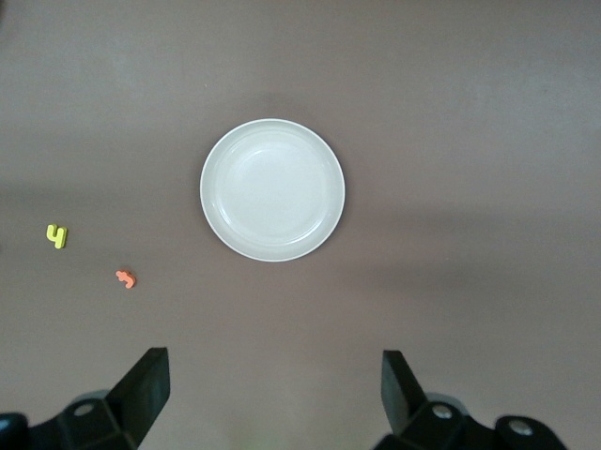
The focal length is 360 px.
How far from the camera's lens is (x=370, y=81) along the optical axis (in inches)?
19.15

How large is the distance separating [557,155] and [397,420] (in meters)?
0.53

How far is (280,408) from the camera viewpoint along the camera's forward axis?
2.024ft

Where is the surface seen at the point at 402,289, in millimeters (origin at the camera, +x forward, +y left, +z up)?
(559, -153, -97)

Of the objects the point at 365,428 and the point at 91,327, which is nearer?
the point at 91,327

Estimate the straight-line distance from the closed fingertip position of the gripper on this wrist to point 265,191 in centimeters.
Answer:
37.4

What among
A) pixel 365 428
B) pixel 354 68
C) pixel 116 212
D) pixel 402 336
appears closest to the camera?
pixel 354 68

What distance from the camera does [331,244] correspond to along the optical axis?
0.54 meters

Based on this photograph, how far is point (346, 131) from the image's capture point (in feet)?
1.65

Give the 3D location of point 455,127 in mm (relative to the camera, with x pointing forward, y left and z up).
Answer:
(500, -212, 137)

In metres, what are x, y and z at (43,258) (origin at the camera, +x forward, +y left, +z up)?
(0.554, 0.399, -0.049)

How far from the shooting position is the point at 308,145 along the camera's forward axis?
0.49 meters

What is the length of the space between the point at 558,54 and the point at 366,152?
0.28m

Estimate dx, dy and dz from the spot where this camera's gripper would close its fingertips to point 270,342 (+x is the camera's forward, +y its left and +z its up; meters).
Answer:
(0.421, 0.041, -0.128)

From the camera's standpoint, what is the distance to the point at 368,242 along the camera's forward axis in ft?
1.78

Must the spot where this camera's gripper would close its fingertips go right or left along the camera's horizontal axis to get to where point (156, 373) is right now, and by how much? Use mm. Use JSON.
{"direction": "left", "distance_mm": 45}

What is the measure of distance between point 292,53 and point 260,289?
0.34 m

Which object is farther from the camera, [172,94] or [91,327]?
[91,327]

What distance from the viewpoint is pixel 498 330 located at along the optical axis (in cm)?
57.4

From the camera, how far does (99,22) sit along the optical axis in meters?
0.47

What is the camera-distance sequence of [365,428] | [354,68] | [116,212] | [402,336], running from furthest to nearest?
[365,428] → [402,336] → [116,212] → [354,68]

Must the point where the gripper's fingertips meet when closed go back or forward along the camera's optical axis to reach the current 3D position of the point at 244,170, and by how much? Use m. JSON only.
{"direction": "forward", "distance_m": 0.347}

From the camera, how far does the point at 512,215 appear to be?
529 mm

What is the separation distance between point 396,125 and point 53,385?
697 millimetres

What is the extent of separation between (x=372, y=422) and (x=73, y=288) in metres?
0.54

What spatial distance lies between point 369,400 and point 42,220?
59.1 cm

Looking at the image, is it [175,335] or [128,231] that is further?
[175,335]
